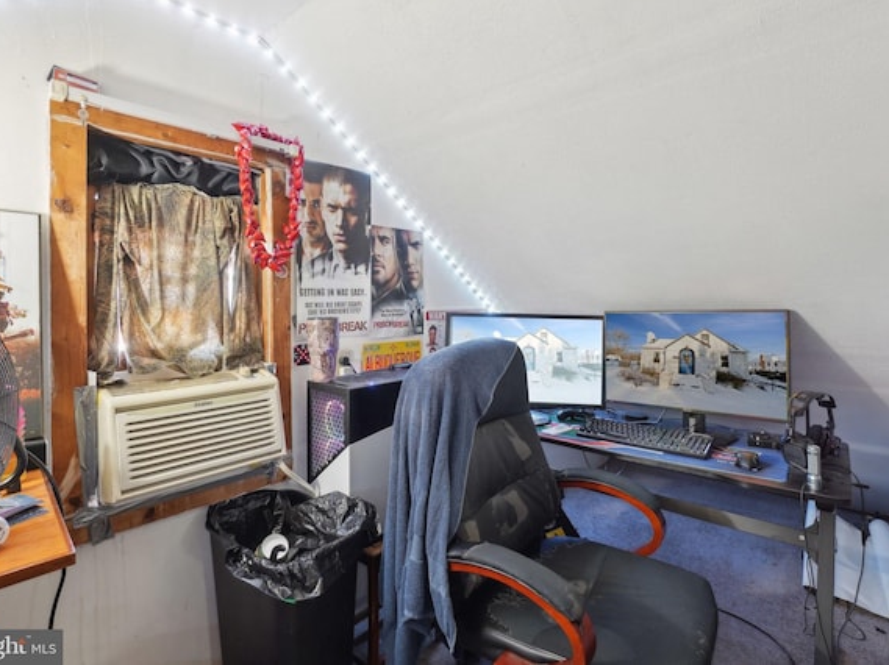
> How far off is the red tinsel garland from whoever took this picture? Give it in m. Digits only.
1.38
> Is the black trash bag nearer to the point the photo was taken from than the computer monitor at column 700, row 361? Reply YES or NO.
YES.
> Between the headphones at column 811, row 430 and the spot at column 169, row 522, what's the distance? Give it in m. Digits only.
1.68
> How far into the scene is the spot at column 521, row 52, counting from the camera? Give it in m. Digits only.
1.28
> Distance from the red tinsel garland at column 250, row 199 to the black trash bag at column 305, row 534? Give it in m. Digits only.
0.83
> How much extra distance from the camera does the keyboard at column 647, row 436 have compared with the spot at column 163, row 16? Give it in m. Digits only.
0.31
